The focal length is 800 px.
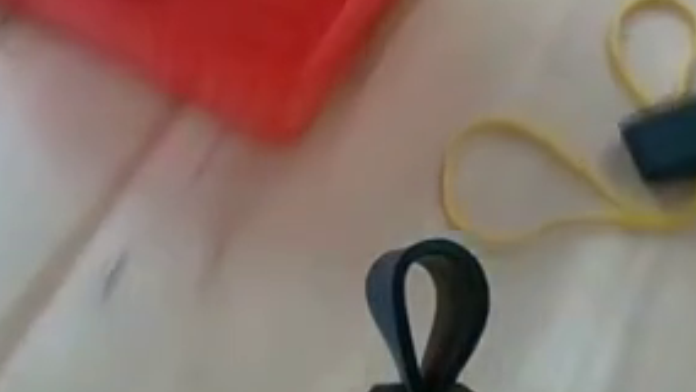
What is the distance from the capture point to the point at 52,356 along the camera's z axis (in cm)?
21.6

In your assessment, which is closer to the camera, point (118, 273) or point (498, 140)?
point (118, 273)

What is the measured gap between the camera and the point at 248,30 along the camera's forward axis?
260 millimetres

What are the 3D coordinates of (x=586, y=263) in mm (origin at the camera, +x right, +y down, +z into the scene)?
(70, 20, 232)

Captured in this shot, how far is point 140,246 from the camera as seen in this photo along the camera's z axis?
0.758ft

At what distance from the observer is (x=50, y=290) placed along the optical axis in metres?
0.224

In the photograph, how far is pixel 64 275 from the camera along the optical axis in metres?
0.226

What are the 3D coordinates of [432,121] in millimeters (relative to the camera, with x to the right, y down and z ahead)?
(26, -23, 251)

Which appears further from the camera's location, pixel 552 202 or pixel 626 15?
pixel 626 15

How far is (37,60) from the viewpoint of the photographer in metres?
0.255

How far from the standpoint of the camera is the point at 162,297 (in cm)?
22.4

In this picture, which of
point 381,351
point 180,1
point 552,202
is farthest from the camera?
point 180,1

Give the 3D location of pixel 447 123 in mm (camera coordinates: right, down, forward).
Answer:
(31, -22, 250)

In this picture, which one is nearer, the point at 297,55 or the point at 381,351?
the point at 381,351

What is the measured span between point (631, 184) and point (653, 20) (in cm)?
6.2

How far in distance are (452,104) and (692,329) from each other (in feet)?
0.323

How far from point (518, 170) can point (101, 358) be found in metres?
0.134

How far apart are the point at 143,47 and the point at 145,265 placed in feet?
0.201

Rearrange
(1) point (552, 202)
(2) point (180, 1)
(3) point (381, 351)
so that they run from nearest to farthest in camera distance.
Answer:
(3) point (381, 351) < (1) point (552, 202) < (2) point (180, 1)

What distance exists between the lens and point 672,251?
0.234 metres

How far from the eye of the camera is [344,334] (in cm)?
22.1

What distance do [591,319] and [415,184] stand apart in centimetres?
6.5

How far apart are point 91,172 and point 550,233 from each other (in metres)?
0.138
